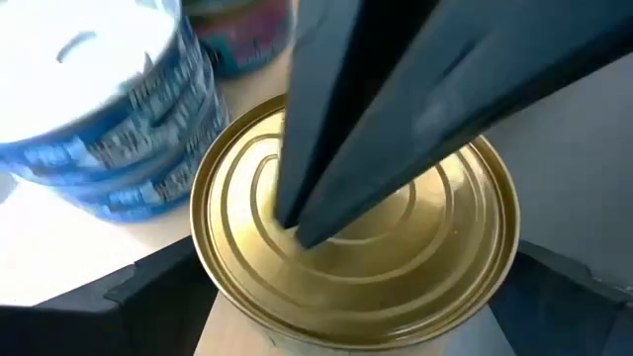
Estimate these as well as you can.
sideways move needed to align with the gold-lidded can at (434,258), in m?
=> It's 0.017 metres right.
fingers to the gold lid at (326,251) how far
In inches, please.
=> Approximately 1.3 inches.
